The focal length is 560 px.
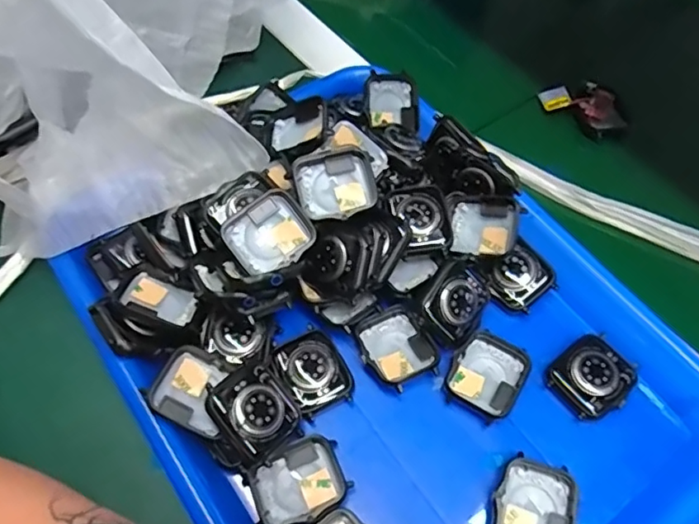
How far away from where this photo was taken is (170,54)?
0.370 m

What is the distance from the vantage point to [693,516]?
0.824ft

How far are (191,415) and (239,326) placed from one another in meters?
0.052

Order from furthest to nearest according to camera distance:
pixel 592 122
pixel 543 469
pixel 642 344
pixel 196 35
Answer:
1. pixel 592 122
2. pixel 196 35
3. pixel 642 344
4. pixel 543 469

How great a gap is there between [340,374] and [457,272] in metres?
0.085

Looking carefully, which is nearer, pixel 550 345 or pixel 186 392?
pixel 186 392

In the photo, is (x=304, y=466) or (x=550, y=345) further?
(x=550, y=345)

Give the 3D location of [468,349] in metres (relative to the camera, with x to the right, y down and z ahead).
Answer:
(0.067, 0.049, 0.313)

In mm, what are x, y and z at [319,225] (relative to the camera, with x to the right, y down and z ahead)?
(-16, -19, 303)

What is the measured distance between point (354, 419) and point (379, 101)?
201mm

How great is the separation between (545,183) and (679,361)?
0.467 ft

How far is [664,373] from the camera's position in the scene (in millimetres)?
298

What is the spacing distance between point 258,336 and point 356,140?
12.6 centimetres

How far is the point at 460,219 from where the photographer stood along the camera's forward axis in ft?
1.098

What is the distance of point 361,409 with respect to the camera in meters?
0.300

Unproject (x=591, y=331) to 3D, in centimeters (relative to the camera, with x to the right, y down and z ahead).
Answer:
(13.8, 4.0, 31.7)

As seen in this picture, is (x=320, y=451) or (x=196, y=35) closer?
(x=320, y=451)

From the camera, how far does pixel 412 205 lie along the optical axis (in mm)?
323

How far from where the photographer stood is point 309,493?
273 mm

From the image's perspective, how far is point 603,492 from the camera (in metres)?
0.281

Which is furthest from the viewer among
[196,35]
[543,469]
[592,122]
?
[592,122]

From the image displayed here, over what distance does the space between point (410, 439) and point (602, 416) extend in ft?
0.338

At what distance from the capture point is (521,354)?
0.309 m
